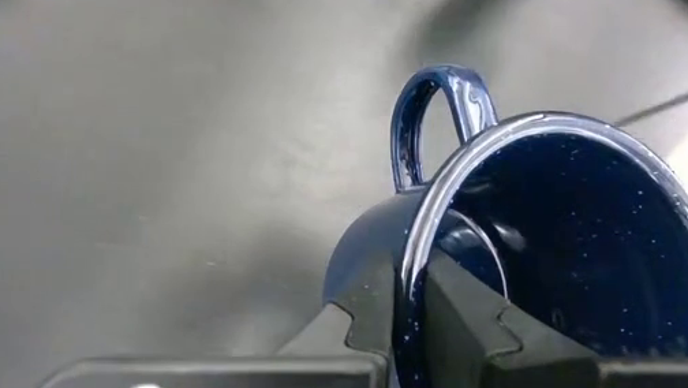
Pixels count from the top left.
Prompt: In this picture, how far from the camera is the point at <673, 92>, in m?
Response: 0.471 m

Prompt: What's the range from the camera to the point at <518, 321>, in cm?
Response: 6.6 cm

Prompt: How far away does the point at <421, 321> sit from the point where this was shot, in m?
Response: 0.089 m

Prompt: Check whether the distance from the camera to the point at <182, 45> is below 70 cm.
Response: Yes

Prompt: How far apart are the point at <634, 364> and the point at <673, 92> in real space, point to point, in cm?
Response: 57.1 cm

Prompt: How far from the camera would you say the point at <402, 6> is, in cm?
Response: 39.2 cm

